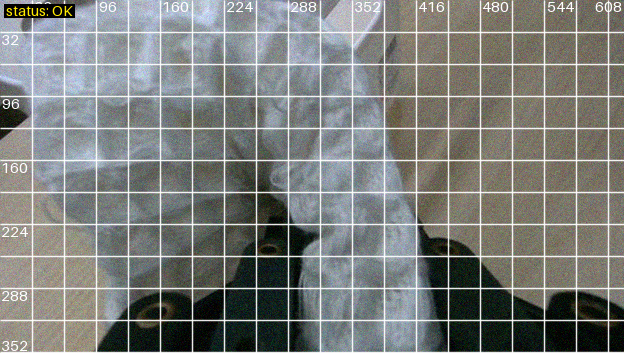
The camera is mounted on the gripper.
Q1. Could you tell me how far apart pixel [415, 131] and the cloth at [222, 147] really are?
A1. 166 mm

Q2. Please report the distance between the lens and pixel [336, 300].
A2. 63 mm

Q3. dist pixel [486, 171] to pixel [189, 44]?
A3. 177 mm

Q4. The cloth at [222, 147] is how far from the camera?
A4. 84 mm

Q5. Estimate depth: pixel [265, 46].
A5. 79 mm

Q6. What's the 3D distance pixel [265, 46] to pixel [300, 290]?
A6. 59 mm

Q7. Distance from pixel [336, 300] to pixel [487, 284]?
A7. 31 mm

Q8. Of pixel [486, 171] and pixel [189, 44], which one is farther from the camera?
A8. Pixel [486, 171]

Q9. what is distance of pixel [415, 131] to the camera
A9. 219 mm

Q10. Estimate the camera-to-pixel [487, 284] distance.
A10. 65 mm

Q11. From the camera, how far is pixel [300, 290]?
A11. 68 mm

